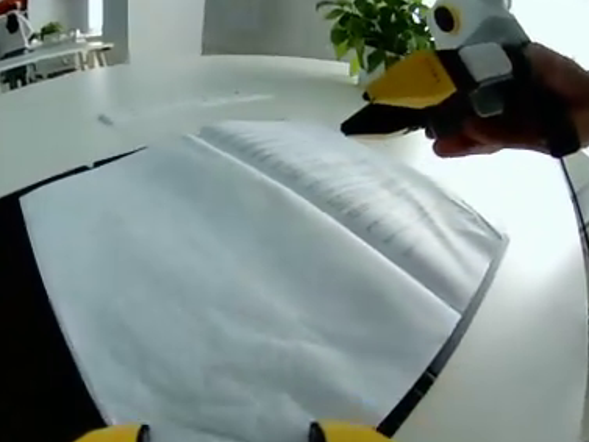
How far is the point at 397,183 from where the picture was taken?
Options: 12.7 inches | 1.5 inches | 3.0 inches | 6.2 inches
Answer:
12.7 inches
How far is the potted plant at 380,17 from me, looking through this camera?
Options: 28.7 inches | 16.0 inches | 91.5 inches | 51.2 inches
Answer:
28.7 inches
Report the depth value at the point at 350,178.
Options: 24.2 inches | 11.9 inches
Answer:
11.9 inches
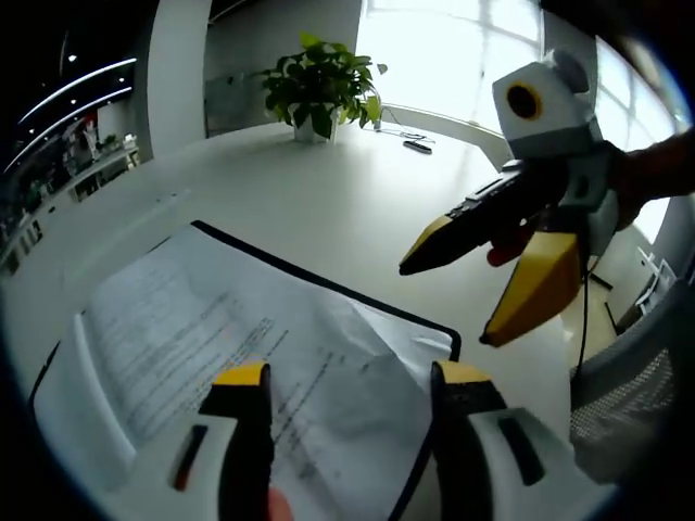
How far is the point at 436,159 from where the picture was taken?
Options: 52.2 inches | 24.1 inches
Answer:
24.1 inches
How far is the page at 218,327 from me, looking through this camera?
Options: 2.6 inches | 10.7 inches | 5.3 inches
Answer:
5.3 inches
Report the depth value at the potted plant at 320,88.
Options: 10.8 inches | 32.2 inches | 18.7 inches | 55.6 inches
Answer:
18.7 inches
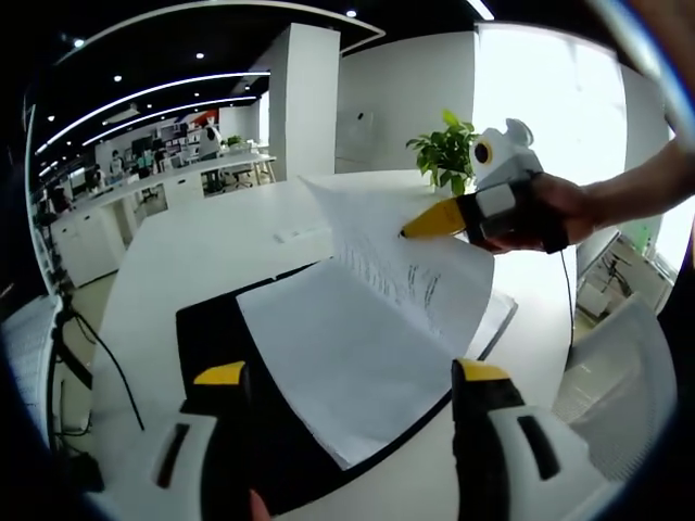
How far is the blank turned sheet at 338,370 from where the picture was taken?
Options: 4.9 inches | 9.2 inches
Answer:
9.2 inches
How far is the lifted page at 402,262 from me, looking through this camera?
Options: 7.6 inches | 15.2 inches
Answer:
7.6 inches
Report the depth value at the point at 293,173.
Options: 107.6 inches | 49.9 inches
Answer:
107.6 inches
